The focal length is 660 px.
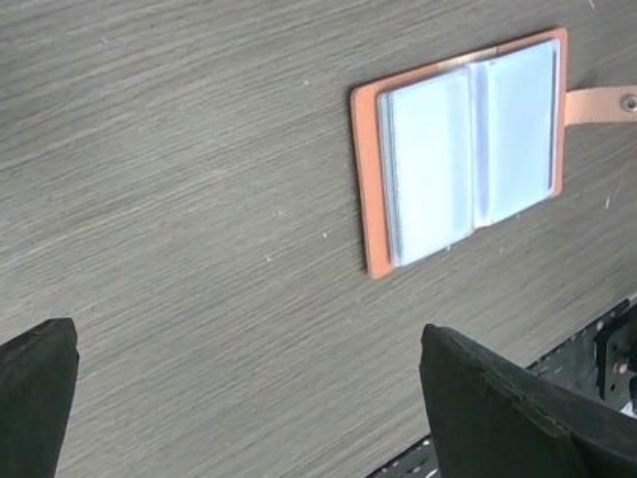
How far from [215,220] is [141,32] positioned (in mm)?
89

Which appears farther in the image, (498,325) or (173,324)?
(498,325)

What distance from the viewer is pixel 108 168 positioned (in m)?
0.261

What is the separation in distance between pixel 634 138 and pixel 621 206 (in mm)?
50

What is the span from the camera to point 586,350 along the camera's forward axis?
0.533 meters

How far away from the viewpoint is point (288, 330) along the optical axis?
0.344 m

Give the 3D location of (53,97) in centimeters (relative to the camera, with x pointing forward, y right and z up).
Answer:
(24.1, -10.1, 5.4)

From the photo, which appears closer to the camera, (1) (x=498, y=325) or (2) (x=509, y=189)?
(2) (x=509, y=189)

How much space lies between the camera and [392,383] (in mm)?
407

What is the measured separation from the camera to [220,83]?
11.06 inches

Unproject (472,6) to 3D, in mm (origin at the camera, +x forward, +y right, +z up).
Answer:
(356, 81, 123)

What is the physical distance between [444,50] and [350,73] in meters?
0.063

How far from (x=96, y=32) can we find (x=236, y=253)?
11.8 cm

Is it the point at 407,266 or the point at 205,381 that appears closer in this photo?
the point at 205,381

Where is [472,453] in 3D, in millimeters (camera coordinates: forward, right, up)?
(114, 26, -37)

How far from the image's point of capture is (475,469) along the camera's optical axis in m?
0.113

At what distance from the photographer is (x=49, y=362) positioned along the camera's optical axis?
122 millimetres

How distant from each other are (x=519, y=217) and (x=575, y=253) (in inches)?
3.11

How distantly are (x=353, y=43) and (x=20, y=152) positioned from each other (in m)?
0.162

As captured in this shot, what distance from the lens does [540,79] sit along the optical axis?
1.270 feet

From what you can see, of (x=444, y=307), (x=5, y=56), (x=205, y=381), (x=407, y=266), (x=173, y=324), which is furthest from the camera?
(x=444, y=307)

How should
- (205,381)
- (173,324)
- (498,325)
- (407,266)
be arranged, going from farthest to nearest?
(498,325) > (407,266) > (205,381) > (173,324)

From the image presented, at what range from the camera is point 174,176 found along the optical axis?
280 mm
